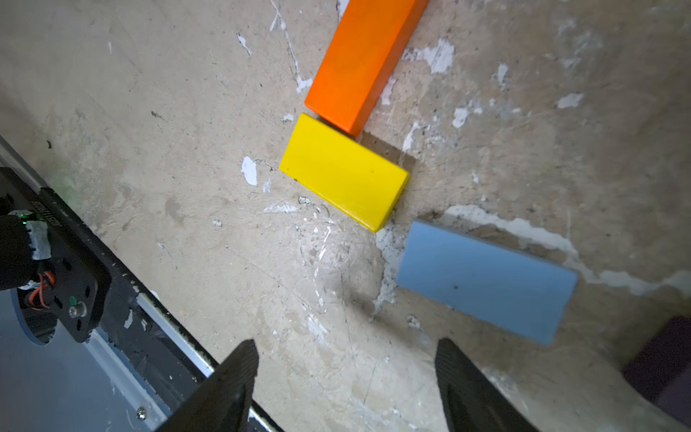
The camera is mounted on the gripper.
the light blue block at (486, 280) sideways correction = 2 inches right
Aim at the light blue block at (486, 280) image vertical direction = Up
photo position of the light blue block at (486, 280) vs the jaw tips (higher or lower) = Higher
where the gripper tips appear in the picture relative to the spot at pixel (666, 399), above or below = Above
